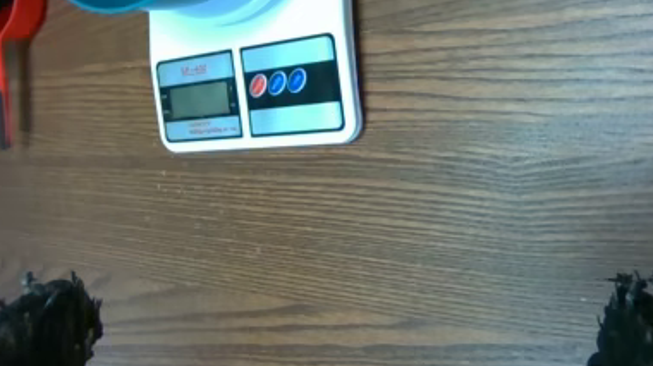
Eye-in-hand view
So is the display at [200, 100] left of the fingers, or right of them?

left

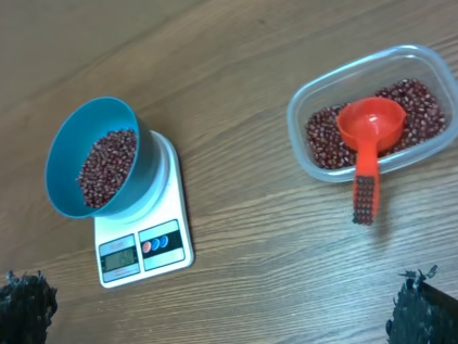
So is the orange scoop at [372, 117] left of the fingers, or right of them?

right

